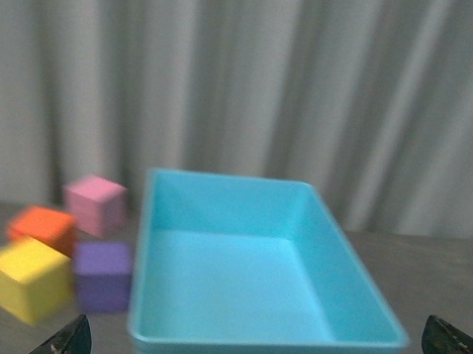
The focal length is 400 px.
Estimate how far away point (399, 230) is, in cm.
77.5
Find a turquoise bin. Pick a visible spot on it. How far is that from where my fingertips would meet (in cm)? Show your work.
Where the fingertips would meet: at (247, 326), depth ≈ 10.0 cm
Turquoise bin: at (259, 309), depth ≈ 50.7 cm
Ahead = object depth − fingertip depth = 50.7 − 10.0 = 40.7 cm
Right of the fingertips ≈ 4.7 cm
Down from the fingertips ≈ 7.0 cm
Distance = √(ahead² + right² + down²) = √(40.7² + 4.7² + 7.0²) = 41.6 cm
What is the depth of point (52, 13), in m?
0.548
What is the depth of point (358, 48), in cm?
59.0
